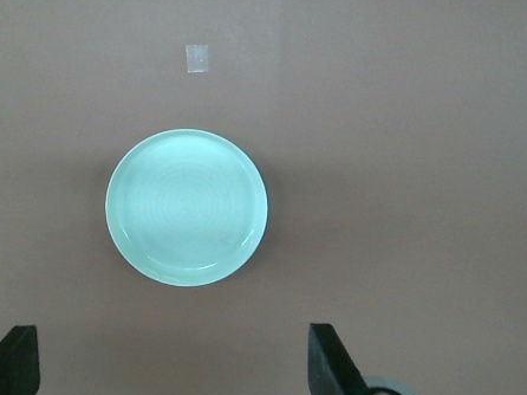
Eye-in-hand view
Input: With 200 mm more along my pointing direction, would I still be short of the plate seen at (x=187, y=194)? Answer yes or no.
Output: Yes
